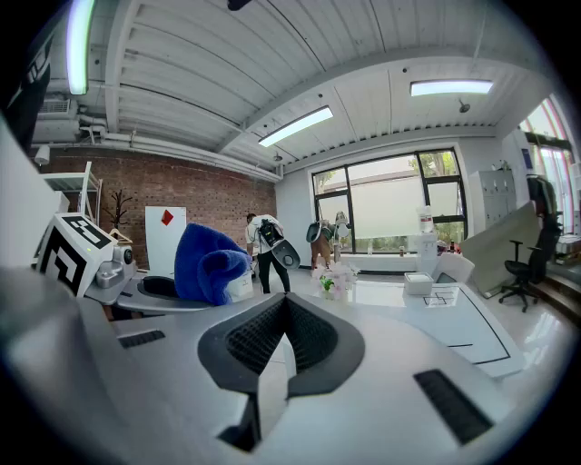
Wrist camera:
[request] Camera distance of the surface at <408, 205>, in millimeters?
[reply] ~2431 millimeters
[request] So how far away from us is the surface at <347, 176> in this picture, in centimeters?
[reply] ~314.5 centimeters
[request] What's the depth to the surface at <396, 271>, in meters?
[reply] ~2.334 meters
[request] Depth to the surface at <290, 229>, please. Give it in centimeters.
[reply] ~381.1 centimeters
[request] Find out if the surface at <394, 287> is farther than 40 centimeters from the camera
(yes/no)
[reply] yes
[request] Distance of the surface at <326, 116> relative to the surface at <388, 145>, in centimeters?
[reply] ~188.7 centimeters
